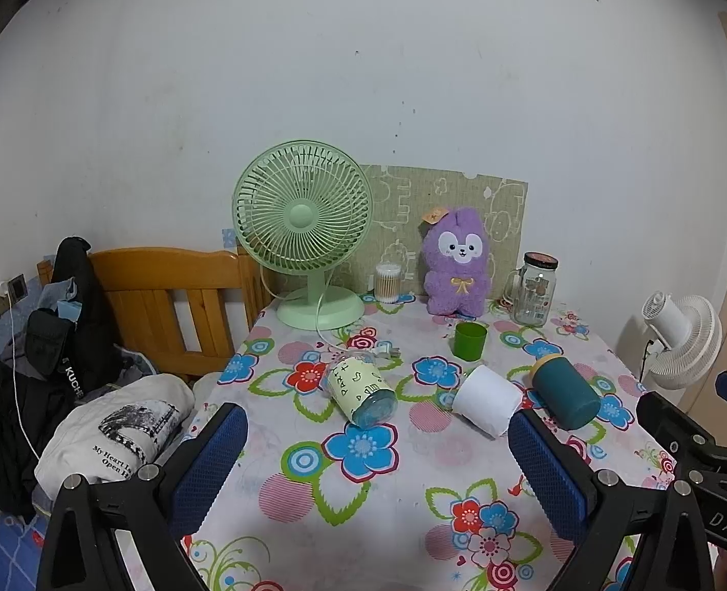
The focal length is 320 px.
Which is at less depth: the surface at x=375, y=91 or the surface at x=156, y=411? the surface at x=156, y=411
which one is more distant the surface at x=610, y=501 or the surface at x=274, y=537 the surface at x=274, y=537
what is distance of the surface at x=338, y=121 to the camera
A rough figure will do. 0.58 m
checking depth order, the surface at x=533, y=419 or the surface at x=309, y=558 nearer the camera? the surface at x=533, y=419
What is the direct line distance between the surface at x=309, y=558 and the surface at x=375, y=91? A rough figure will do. 0.74 m
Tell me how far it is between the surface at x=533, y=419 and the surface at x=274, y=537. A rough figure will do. 0.25 m
